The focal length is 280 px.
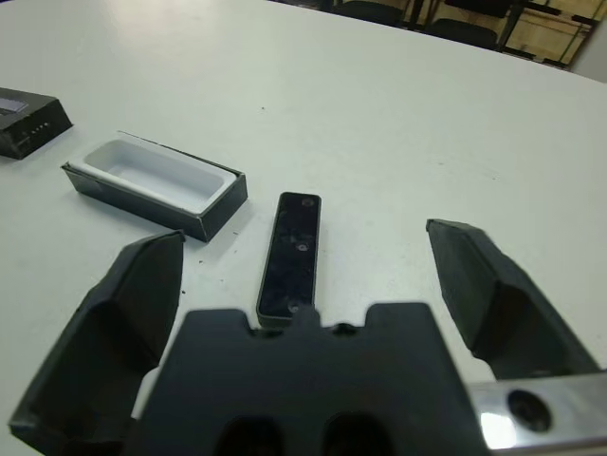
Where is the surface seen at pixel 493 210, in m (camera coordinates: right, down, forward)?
(0.137, -0.025, 0.214)

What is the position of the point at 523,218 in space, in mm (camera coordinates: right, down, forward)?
(159, -19, 212)

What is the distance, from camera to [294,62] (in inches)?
14.69

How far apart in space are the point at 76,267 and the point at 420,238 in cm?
20.7

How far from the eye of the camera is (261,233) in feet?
0.593

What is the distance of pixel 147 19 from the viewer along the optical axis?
1.457 ft

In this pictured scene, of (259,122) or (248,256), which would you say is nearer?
(248,256)

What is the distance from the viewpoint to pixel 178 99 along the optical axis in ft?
0.935

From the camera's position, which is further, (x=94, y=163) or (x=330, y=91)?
(x=330, y=91)

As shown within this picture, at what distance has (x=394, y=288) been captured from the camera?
163 millimetres

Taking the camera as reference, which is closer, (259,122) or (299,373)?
(299,373)

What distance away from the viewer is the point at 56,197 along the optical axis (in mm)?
186

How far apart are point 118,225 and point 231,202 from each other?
0.233 ft

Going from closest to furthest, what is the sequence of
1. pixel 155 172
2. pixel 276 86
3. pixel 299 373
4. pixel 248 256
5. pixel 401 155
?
pixel 299 373 < pixel 248 256 < pixel 155 172 < pixel 401 155 < pixel 276 86

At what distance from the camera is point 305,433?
1.65 inches

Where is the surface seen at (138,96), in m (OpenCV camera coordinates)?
(-0.177, -0.149, 0.283)

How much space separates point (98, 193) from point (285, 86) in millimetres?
231

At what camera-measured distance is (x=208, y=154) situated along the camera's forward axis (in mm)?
230

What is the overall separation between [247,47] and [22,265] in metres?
0.379

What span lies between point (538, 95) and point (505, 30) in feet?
7.338

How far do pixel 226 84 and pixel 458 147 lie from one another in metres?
0.257

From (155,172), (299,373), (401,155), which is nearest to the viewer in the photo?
(299,373)

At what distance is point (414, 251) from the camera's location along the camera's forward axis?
0.182 m
